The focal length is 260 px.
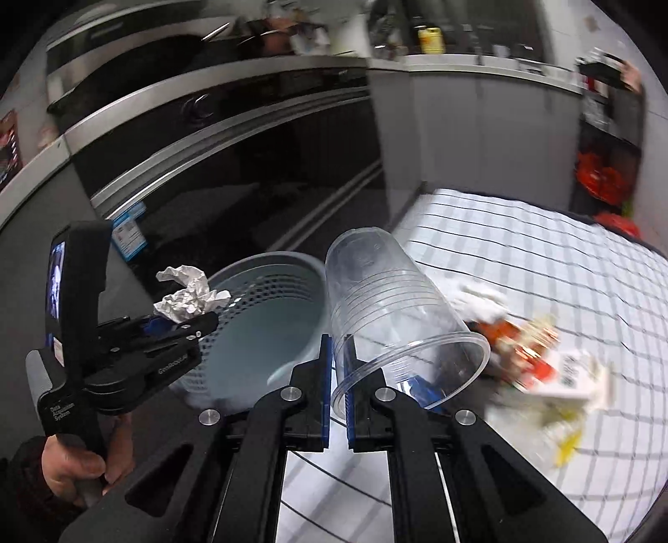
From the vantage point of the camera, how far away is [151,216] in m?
0.318

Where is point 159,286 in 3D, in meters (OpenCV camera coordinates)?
(-0.299, 0.002, 0.361)

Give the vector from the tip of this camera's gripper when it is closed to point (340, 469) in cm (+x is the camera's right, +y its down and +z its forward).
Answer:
(0.3, 12.2, 5.1)

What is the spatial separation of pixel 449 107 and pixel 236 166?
115.2 centimetres

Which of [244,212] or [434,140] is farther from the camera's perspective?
[434,140]

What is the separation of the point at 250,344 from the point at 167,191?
0.319 m

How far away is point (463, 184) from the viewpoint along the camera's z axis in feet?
4.056

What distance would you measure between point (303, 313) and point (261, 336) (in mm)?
106

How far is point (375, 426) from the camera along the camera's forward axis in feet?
0.229

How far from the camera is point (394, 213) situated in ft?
3.728

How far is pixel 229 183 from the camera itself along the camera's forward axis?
0.429 metres

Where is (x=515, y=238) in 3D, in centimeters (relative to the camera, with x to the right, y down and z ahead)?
(29.8, -7.8, 34.5)

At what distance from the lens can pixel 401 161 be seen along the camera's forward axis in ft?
3.460

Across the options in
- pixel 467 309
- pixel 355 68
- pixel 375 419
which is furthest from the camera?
pixel 355 68

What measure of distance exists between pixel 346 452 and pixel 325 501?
0.051 metres

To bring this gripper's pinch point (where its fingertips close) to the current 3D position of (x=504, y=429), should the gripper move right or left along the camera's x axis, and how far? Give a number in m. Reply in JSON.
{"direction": "right", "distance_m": 0.151}

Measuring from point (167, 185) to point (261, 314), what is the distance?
0.955 feet

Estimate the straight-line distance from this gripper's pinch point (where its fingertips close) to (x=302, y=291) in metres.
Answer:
0.301

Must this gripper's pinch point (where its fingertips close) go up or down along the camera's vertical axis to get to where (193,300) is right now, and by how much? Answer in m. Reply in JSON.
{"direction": "up", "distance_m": 0.023}

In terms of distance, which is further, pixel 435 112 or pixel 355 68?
pixel 435 112

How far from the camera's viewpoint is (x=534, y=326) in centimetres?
19.7

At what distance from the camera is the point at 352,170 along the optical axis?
29.79 inches

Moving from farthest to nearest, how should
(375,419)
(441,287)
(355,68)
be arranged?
(355,68), (441,287), (375,419)

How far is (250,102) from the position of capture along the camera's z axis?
0.396 meters

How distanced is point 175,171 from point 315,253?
1.449 feet

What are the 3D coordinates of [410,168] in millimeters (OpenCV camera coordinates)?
(382, -597, 1176)

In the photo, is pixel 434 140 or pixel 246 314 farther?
pixel 434 140
